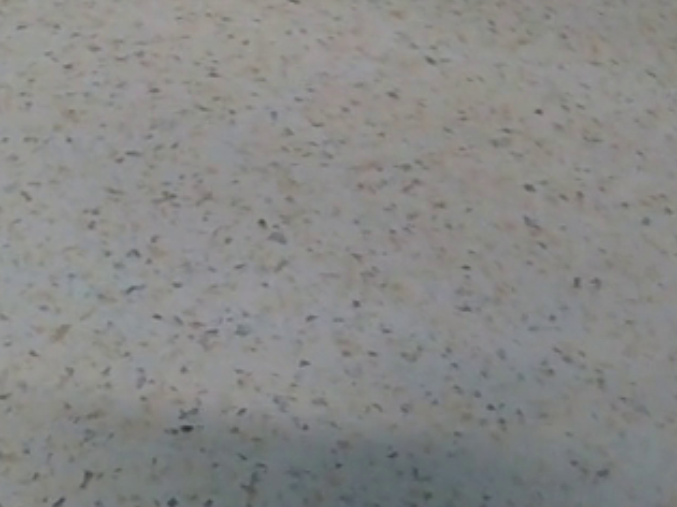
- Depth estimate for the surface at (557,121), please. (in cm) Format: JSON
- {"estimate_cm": 31.4}
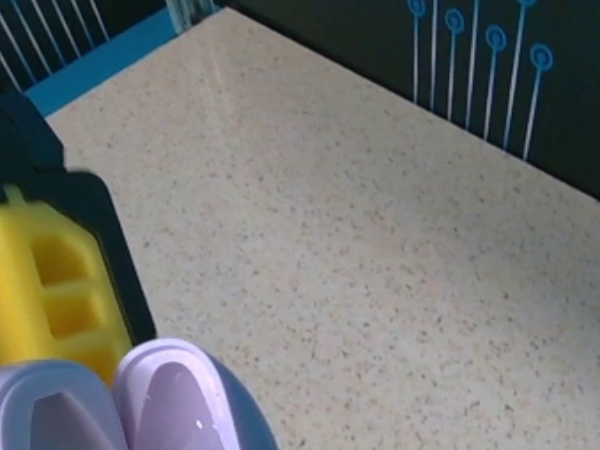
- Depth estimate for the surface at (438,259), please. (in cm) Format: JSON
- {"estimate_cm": 48.0}
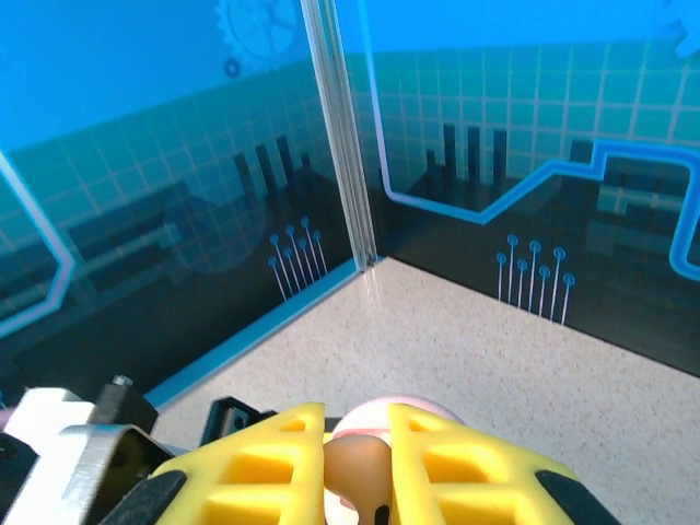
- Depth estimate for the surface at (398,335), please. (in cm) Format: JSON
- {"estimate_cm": 71.4}
